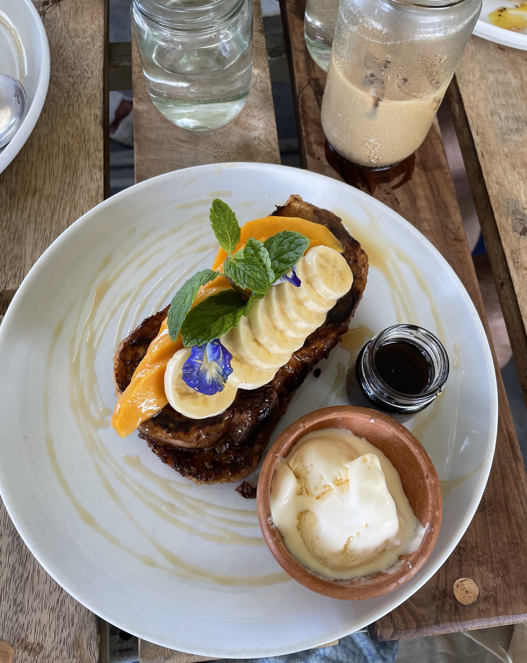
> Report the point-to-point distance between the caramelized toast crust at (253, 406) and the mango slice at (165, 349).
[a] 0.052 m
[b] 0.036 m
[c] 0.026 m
a
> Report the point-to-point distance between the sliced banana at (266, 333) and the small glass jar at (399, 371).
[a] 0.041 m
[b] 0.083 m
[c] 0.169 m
b
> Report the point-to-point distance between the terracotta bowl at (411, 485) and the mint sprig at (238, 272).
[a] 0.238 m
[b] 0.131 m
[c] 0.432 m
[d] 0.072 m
b
